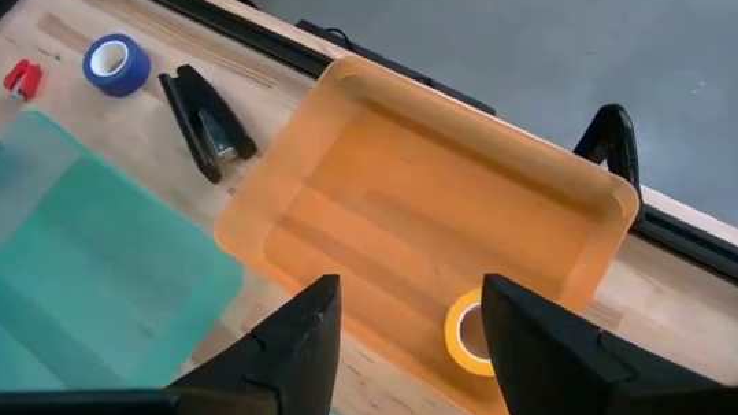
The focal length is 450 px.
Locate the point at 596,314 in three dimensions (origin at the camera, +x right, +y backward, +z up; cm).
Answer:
(17.4, -33.4, -8.2)

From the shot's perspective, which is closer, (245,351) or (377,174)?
(245,351)

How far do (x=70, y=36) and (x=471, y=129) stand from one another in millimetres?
481

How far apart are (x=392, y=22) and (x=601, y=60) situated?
68.4 cm

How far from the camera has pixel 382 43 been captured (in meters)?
1.509

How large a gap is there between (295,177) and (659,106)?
1296 millimetres

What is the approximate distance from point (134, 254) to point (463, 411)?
320mm

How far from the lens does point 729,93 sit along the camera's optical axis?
1.254 m

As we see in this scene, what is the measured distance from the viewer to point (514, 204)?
369 mm

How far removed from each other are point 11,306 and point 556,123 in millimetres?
1308

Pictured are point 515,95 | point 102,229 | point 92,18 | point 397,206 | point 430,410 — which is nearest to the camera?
point 430,410

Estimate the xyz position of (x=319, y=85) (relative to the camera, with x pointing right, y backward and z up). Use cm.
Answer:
(-4.0, -36.3, 9.9)

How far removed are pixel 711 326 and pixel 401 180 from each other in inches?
10.24

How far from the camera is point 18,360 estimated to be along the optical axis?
0.395m

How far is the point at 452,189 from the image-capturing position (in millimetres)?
383

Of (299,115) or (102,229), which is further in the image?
(102,229)

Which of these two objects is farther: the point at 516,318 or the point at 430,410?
the point at 430,410

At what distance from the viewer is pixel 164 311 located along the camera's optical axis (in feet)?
1.279

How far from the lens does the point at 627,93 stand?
1.305 metres

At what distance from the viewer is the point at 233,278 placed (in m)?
0.390

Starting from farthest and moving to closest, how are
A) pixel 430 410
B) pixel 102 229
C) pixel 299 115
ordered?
pixel 102 229 → pixel 299 115 → pixel 430 410

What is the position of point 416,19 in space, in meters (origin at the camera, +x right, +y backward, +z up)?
(0.164, -1.522, 0.640)

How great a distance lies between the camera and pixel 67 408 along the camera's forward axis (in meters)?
0.035
